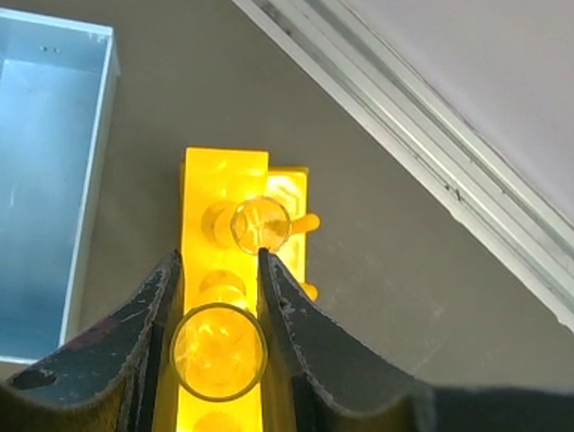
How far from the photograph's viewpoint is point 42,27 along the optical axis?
0.912 feet

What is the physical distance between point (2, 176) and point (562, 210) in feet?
1.282

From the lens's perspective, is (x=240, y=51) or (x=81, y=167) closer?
(x=81, y=167)

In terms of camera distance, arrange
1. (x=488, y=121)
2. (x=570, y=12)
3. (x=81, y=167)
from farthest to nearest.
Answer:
(x=488, y=121) > (x=81, y=167) > (x=570, y=12)

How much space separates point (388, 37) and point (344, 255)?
164 millimetres

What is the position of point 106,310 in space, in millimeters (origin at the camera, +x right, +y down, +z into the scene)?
(-109, 57, 346)

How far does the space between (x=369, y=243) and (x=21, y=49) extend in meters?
0.239

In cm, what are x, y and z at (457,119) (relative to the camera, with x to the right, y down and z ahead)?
(12.3, -7.0, 43.2)

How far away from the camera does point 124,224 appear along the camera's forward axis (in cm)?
35.0

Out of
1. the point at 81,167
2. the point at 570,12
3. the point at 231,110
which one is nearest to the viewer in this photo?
the point at 570,12

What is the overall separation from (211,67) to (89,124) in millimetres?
84

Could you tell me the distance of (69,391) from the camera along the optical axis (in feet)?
0.220

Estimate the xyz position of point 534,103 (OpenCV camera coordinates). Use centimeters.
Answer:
(15.1, -6.9, 36.6)

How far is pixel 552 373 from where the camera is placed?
0.394m

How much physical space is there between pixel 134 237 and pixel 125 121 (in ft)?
0.236

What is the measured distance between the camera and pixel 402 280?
0.380m

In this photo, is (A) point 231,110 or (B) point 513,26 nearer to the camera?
(B) point 513,26

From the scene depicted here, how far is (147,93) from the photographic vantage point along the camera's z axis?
0.356 meters

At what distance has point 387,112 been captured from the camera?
0.400 m

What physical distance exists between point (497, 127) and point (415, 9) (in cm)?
10.6

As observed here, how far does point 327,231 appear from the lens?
1.221 ft

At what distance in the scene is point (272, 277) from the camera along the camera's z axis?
124 millimetres

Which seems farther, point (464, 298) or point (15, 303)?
point (464, 298)
